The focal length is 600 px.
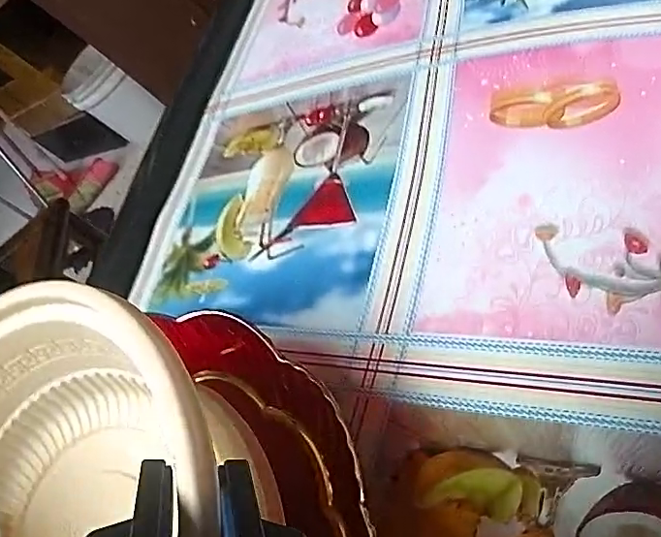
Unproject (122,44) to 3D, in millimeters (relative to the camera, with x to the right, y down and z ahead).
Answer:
(-554, -652, 1544)

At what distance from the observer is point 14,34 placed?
1.713 m

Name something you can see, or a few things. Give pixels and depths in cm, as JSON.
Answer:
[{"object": "pink-and-blue fruit-print cloth", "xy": [580, 189], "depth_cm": 19.1}]

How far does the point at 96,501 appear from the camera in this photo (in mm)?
158

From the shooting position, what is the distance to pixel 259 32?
36.0 centimetres

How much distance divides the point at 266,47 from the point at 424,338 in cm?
22.6

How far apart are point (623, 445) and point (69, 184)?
88.81 inches

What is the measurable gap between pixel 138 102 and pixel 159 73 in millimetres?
192

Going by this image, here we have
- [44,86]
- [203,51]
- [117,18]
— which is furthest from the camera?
[44,86]

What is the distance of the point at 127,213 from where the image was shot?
0.339 metres

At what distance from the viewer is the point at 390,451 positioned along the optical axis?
18.1 centimetres

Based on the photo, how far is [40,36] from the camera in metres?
1.777

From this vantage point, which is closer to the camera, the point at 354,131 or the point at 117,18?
the point at 354,131

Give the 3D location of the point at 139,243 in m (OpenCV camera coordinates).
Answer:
(-0.104, -0.015, 0.316)

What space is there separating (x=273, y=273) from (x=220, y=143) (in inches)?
4.22

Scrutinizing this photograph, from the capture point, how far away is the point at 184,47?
1.518 m

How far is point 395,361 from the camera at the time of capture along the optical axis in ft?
0.647

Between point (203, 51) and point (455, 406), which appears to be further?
point (203, 51)
